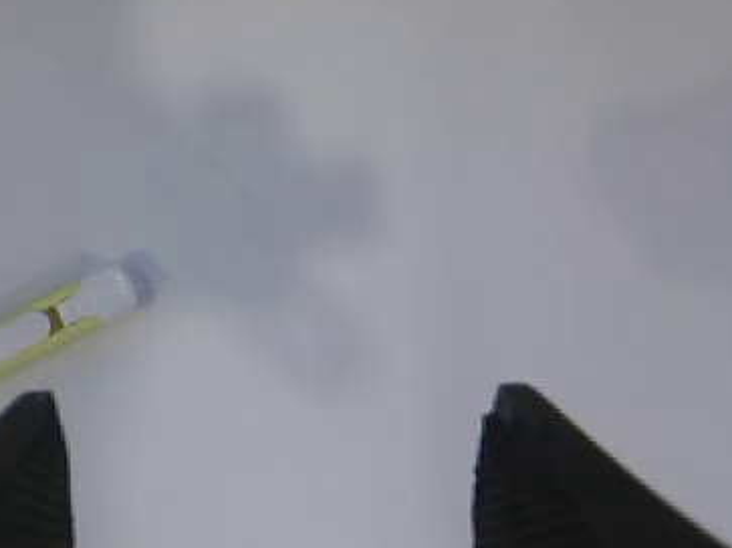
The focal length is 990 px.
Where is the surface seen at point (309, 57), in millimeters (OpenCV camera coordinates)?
(-17, -67, 300)

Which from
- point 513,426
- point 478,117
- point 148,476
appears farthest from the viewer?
point 478,117

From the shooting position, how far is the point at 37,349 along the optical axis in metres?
0.271

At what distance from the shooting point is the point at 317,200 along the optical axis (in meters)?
0.297

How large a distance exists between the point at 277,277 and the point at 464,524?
9.0cm

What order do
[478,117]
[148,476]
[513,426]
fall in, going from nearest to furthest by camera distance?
[513,426] < [148,476] < [478,117]

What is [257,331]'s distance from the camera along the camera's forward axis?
0.956ft

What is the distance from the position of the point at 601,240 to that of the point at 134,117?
14.7 centimetres

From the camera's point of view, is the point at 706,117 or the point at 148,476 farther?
the point at 706,117

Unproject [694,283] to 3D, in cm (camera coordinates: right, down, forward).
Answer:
(9.9, 0.2, 31.3)

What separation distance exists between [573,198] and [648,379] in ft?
0.191

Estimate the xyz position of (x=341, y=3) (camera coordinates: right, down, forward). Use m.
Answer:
(-0.007, -0.084, 0.303)

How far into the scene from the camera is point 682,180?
315 mm

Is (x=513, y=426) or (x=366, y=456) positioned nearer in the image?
(x=513, y=426)

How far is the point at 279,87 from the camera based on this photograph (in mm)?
298

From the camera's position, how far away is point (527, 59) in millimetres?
310

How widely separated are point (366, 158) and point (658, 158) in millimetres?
91

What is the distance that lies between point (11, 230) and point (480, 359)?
0.472 feet

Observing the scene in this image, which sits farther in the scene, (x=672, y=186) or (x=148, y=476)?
(x=672, y=186)

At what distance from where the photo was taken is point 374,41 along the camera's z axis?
303mm

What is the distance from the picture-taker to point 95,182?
0.287 metres

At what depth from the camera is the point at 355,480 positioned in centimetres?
29.2
